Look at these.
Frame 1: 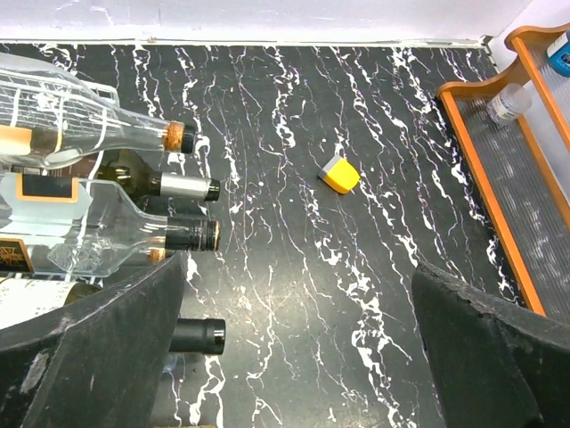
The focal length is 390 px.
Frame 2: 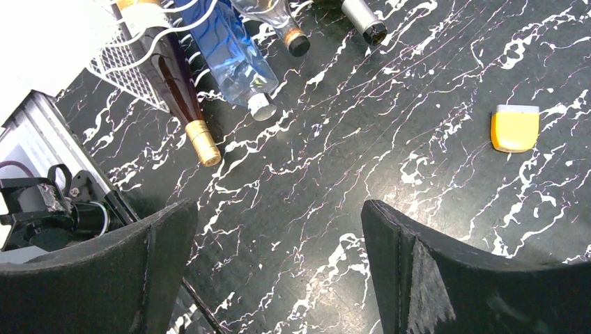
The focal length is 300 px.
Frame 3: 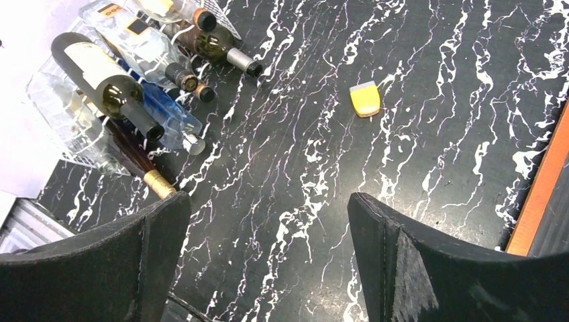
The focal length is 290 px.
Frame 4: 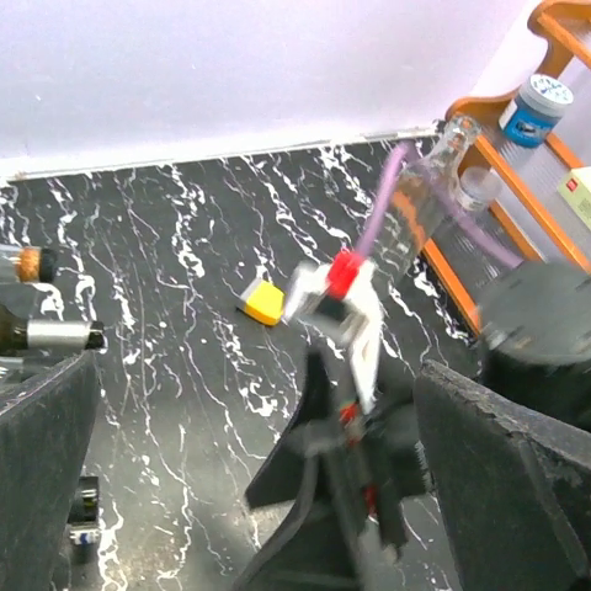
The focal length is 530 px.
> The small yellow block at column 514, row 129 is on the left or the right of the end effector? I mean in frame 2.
right
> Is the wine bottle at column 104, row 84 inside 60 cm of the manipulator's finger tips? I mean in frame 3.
yes
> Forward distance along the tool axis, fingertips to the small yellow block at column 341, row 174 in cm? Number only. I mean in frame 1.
33.6
